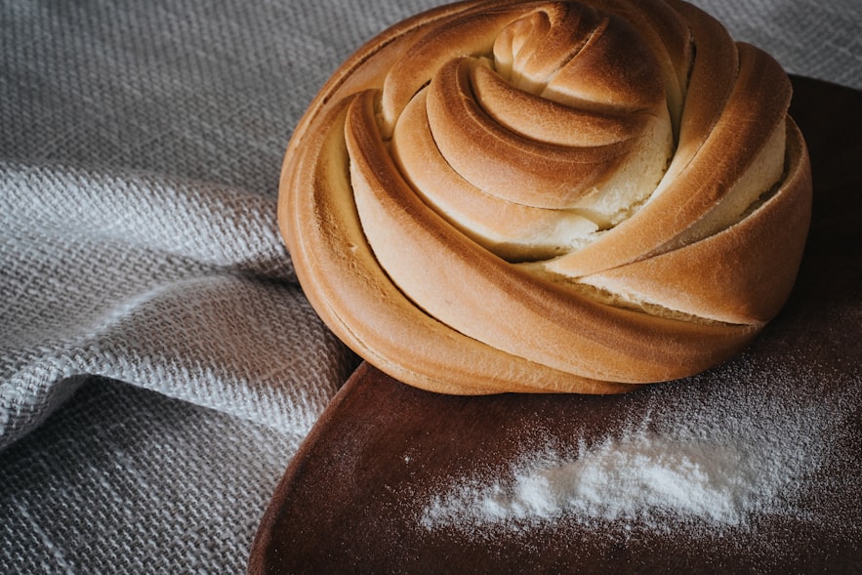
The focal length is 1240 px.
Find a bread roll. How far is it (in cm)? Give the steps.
Location: (549, 192)
Edges: (279, 212), (810, 177)
Apparent span = √((810 - 279)² + (212 - 177)²) = 532 px
Actual span ≈ 15.0 cm
Distance = focal length × actual span / apparent span = 1240 × 15.0 / 532 = 35.0 cm
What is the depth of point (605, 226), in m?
0.348
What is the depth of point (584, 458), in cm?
35.5
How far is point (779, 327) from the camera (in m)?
0.382
